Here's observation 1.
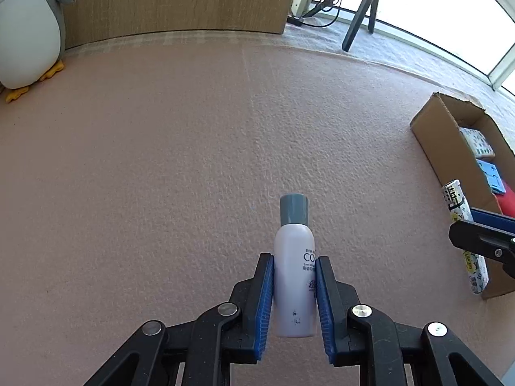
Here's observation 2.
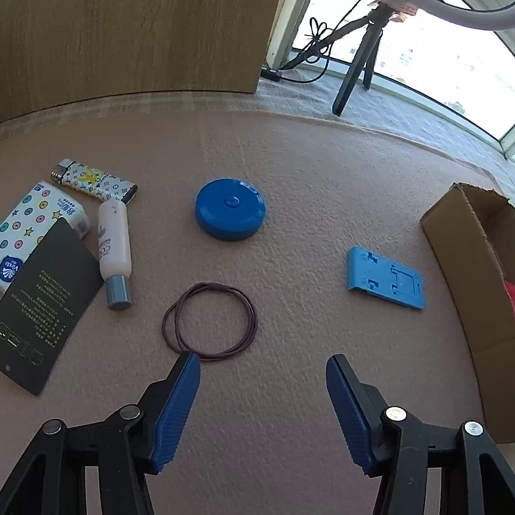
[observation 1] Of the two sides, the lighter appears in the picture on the right.
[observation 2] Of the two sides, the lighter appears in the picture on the left.
